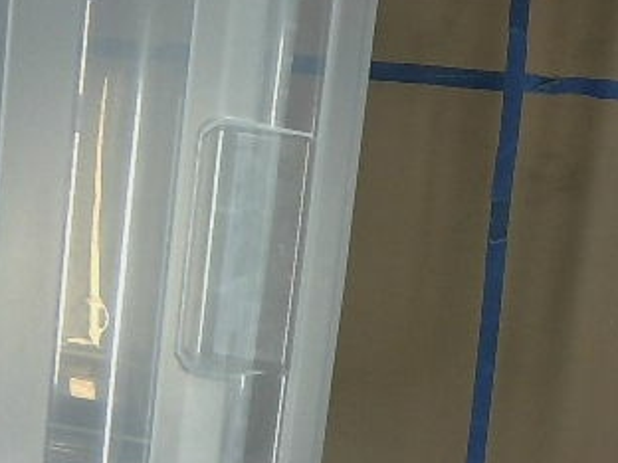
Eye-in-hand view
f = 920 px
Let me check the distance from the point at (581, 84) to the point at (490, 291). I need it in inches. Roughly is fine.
~5 in.
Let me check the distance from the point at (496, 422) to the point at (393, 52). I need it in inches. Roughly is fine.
~8 in.
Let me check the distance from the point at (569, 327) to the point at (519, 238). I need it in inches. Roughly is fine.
~2 in.
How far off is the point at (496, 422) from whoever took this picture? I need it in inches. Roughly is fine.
~20 in.
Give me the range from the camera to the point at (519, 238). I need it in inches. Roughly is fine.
~19 in.
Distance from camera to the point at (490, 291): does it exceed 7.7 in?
Yes.
